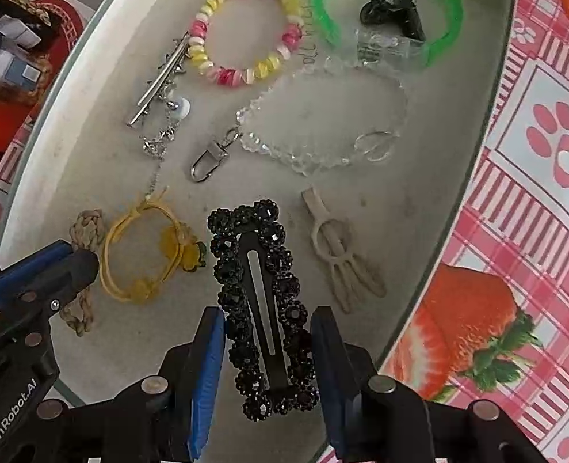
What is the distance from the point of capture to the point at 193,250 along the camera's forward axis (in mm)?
158

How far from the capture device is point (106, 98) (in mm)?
187

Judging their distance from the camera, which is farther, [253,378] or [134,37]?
[134,37]

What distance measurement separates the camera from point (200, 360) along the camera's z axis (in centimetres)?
8.9

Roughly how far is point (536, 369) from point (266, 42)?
0.697 feet

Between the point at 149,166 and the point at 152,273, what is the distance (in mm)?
55

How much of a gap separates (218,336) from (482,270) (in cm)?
11.6

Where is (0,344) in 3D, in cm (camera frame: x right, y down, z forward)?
(-10.3, 4.2, 9.4)

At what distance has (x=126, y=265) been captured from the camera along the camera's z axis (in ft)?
0.56

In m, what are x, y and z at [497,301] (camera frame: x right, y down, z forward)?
(0.098, 0.032, 0.139)

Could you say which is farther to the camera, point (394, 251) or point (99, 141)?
point (99, 141)

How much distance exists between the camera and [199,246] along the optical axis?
0.16 m

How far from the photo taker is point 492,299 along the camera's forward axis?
139 millimetres

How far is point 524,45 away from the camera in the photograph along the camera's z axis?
0.459ft

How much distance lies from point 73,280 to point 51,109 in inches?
4.01

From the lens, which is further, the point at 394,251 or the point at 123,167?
the point at 123,167

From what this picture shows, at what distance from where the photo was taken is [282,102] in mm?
160

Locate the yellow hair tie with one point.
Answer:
(142, 251)
